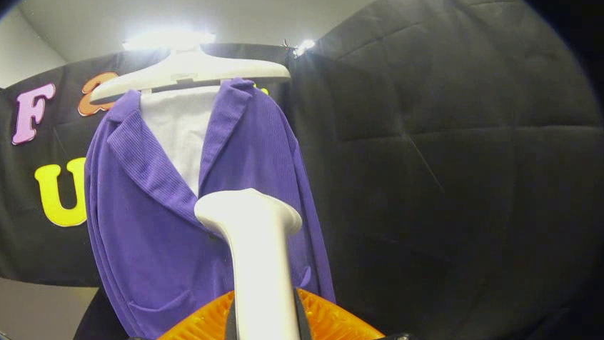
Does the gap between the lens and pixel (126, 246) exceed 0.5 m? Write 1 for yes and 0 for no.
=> 0
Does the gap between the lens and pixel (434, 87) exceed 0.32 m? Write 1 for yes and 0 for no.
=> 1
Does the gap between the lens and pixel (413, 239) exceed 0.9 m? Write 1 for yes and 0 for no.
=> 0
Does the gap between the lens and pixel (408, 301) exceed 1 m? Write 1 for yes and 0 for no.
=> 0
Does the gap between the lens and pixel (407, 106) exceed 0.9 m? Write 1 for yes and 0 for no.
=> 0
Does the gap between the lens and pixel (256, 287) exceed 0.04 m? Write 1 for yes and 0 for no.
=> 1
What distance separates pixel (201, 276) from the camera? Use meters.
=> 0.295 m.
